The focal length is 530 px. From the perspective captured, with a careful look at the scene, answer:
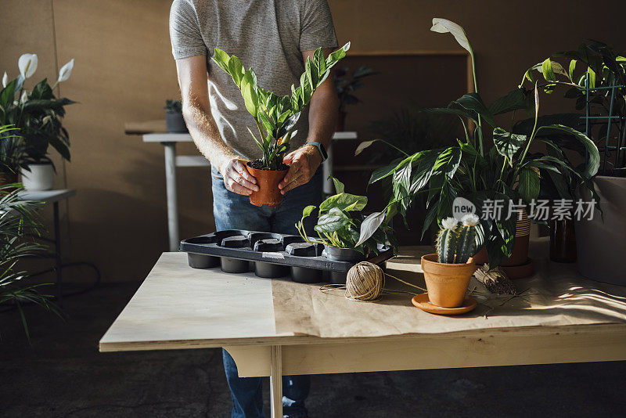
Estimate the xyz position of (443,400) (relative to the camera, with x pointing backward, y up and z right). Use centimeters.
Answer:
(-222, -80, 54)

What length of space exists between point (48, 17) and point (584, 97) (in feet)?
11.9

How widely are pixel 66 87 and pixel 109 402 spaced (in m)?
2.52

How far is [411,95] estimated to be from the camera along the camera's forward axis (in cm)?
414

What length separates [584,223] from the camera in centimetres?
139

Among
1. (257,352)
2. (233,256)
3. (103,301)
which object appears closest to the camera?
(257,352)

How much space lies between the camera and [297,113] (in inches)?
50.5

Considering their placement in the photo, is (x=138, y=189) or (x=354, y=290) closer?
(x=354, y=290)

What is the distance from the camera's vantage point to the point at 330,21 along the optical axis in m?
1.82

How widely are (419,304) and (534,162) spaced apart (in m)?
0.47

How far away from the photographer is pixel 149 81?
3.93 metres

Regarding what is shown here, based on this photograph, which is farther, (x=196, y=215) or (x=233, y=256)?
(x=196, y=215)

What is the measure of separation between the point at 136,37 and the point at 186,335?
3366mm

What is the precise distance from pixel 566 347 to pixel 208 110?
1252mm

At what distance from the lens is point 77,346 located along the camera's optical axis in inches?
110

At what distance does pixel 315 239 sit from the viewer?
139 centimetres

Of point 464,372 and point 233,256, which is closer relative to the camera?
point 233,256

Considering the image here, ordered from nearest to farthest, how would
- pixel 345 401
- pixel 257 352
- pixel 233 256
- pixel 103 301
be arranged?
1. pixel 257 352
2. pixel 233 256
3. pixel 345 401
4. pixel 103 301

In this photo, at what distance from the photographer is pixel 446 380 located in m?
2.39

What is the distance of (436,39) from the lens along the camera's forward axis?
160 inches

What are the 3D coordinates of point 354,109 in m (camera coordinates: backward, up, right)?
(-4.12, 0.77, 0.32)

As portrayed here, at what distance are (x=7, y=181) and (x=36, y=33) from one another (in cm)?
152

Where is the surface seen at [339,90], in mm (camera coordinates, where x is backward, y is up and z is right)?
(-3613, 804, 183)
